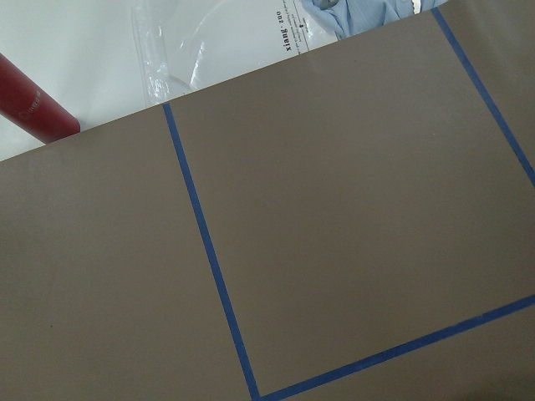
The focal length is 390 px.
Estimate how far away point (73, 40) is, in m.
0.63
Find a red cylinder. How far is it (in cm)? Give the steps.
Location: (33, 109)
Edge pixels: (13, 123), (42, 90)
Apparent size = sqrt((42 - 13)**2 + (123 - 90)**2) = 44 px
True size ~ 5.7 cm
Distance = focal length * true size / apparent size = 390 * 5.7 / 44 = 50.5 cm
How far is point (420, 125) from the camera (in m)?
0.51
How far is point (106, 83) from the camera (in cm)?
59.7
